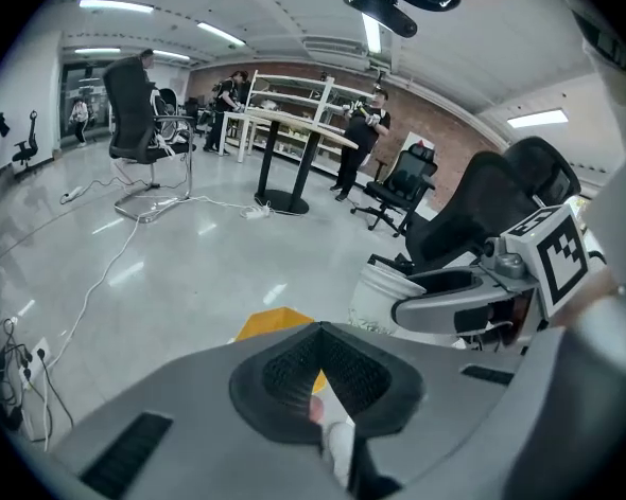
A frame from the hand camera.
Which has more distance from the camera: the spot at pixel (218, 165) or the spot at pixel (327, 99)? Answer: the spot at pixel (327, 99)
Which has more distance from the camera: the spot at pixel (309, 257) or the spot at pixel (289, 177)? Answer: the spot at pixel (289, 177)
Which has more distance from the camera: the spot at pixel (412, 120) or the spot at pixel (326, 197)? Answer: the spot at pixel (412, 120)
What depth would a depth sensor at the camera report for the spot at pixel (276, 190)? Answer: 1.76 metres
